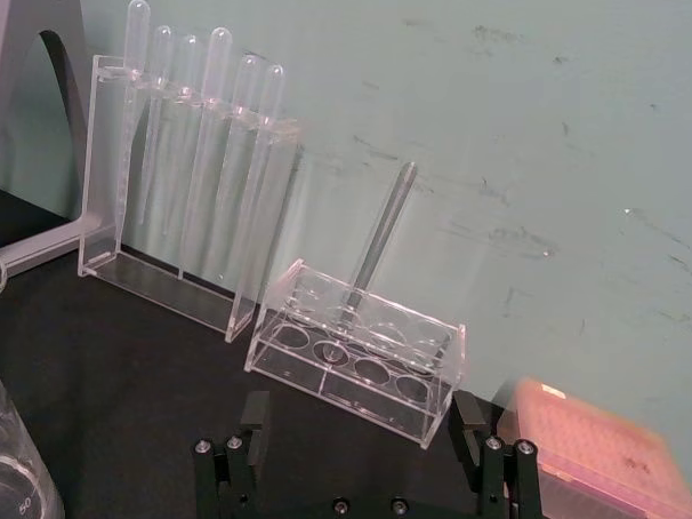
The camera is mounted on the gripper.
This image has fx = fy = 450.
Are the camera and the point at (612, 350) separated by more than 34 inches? No
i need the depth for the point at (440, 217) 374 millimeters
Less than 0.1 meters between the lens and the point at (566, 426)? No
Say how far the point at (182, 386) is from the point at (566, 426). 287 millimeters
